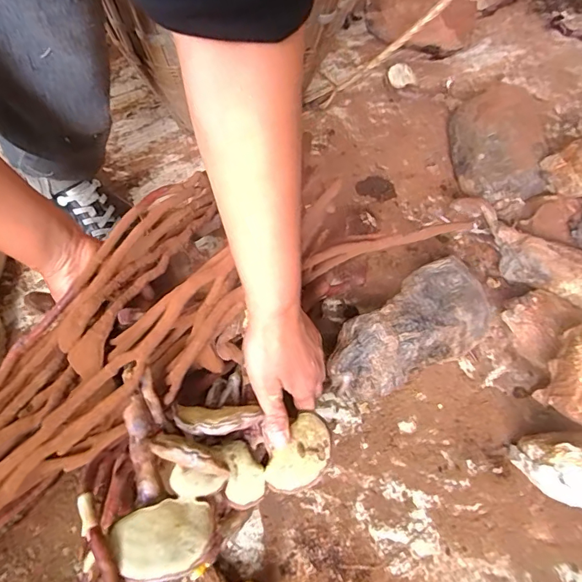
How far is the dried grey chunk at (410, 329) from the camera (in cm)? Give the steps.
Edges: (327, 392), (478, 279)
Actual size ≈ 21.3 cm
Size in the image = √((478 - 327)² + (392 - 279)²) = 189 px
Focal length ≈ 440 px
Depth = focal length · actual size / size in the image = 440 · 21.3 / 189 = 49.6 cm
